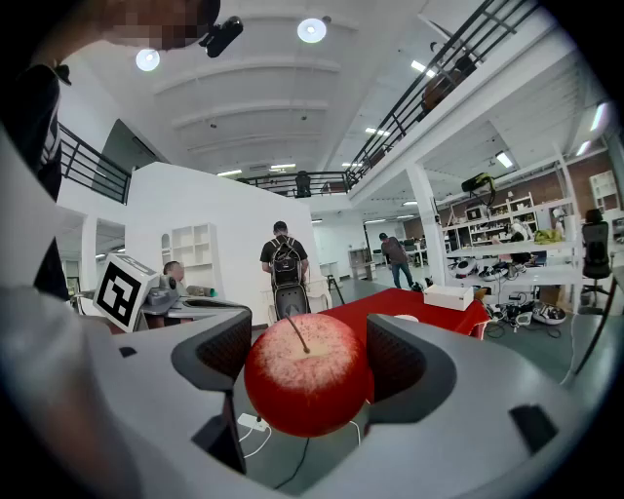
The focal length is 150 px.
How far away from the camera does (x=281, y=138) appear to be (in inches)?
201.29

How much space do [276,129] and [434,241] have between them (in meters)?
6.079

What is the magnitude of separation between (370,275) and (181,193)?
19.841 ft

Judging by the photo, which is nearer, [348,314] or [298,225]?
[348,314]

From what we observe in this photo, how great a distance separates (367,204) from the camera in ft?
15.648

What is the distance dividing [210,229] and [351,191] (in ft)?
12.498

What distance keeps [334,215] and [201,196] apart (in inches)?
173.67

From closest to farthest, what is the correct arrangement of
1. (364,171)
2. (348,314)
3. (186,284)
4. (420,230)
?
(348,314)
(186,284)
(364,171)
(420,230)

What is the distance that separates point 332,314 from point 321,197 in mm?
3861

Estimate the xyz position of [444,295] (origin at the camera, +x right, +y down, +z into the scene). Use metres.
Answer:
(0.681, 0.265, 0.579)

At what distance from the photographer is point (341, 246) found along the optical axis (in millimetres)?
5465

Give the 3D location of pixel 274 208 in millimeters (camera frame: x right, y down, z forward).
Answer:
(-652, -642, 2525)

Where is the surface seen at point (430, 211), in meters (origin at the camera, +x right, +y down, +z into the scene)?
(1.940, -0.541, 1.981)

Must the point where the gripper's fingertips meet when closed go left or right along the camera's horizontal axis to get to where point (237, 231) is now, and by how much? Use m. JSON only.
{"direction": "left", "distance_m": 1.248}

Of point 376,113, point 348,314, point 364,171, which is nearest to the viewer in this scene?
point 348,314

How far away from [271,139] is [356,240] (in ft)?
17.367

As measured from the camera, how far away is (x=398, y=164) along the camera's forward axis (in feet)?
7.862

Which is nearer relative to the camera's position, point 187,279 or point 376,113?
point 187,279

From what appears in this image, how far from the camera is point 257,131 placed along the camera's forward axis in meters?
4.561

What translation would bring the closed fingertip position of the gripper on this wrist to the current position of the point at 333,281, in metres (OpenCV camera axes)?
(0.439, 0.652, 2.624)

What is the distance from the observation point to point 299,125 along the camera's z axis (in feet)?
15.329

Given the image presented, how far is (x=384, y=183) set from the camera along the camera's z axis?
9.575 ft

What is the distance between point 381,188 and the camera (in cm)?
322.9

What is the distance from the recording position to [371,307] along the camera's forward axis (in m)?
0.878

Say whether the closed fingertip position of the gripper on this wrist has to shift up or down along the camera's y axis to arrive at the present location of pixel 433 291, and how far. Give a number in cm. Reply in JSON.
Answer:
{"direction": "down", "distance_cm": 21.1}

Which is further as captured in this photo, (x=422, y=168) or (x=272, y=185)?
(x=272, y=185)

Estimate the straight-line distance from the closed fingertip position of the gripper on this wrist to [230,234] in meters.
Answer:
2.602
